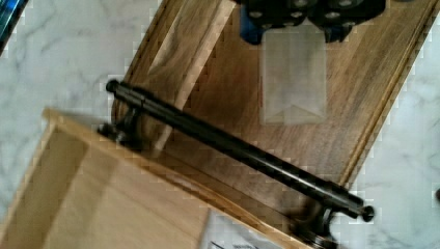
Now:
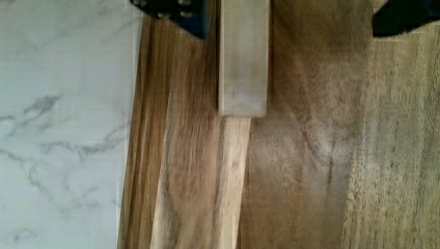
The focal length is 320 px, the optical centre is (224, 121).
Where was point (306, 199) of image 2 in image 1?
[249, 54]
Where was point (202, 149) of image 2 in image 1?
[204, 11]
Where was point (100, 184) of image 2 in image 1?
[139, 18]
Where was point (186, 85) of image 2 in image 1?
out of view
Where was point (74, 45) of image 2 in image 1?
out of view
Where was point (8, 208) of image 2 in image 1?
[80, 16]
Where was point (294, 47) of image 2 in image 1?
out of view
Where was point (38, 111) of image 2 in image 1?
out of view
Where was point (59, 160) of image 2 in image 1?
out of view
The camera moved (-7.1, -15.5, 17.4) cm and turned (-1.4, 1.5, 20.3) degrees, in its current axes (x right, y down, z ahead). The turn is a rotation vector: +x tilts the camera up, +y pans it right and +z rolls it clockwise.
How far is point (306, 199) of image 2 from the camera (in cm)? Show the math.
In image 1: (249, 54)
Lens distortion: small
With the camera's turn undone = (249, 54) rotated by (1.4, -1.5, -20.3) degrees = (215, 43)
Parallax in y = 43 − 199 = -156 px
Pixels from centre = 43 − 121 = -78 px
Depth = (focal length × move down − pixels from centre × move ahead) ÷ parallax = (320 × (-15.5) − (-78) × 17.4) ÷ (-156) = (-4960 − (-1357.2)) ÷ (-156) = -3602.8 ÷ (-156) = 23.1 cm
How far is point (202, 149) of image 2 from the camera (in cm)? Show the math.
In image 1: (204, 11)
Lens distortion: small
With the camera's turn undone = (204, 11) rotated by (1.4, -1.5, -20.3) degrees = (157, 17)
Parallax in y = 17 − 149 = -132 px
Pixels from centre = 17 − 121 = -104 px
Depth = (focal length × move down − pixels from centre × move ahead) ÷ parallax = (320 × (-15.5) − (-104) × 17.4) ÷ (-132) = (-4960 − (-1809.6)) ÷ (-132) = -3150.4 ÷ (-132) = 23.9 cm
